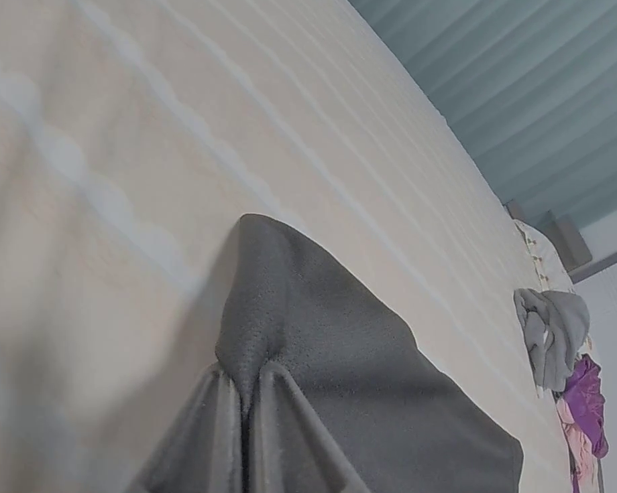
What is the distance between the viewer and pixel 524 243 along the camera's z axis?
4.403 ft

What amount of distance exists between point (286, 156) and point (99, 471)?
0.20 meters

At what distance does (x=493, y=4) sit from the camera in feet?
3.71

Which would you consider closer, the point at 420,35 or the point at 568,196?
the point at 420,35

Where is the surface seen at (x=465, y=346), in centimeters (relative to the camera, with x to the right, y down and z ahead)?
(16.0, 10.3, 34.5)

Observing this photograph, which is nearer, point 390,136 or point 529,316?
point 390,136

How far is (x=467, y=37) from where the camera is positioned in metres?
1.24

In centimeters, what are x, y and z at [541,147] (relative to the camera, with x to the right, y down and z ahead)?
(112.3, -42.5, 148.5)

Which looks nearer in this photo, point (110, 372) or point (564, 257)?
point (110, 372)

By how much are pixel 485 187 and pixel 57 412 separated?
127.7cm

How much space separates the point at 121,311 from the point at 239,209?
0.274 ft

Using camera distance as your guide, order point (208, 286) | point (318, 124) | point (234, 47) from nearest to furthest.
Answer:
point (208, 286), point (234, 47), point (318, 124)

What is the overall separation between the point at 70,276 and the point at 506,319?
0.60 meters

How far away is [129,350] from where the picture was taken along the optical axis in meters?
0.11

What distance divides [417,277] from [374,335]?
5.96 inches

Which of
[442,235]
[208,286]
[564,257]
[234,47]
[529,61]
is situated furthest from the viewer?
[564,257]

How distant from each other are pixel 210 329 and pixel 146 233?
0.05 meters

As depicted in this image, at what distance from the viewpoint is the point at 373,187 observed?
326 millimetres

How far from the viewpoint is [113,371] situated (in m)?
0.10

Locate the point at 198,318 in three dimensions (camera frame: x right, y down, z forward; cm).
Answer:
(-4.3, 2.9, 13.3)

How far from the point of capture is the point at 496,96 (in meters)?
1.38

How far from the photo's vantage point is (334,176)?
275 mm

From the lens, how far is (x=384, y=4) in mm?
1216
